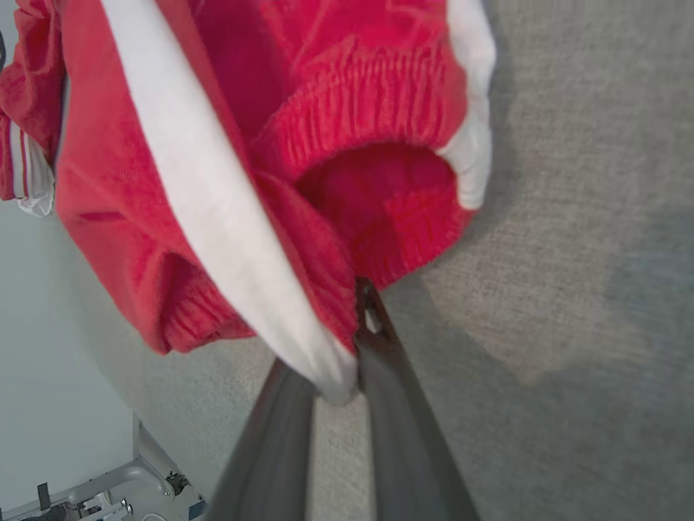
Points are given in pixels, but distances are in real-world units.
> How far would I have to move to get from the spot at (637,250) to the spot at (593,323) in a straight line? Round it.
2 cm
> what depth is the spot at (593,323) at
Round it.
8 cm
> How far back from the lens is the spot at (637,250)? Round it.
8 cm
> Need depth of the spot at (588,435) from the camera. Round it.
9 cm
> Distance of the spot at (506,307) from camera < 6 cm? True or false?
False
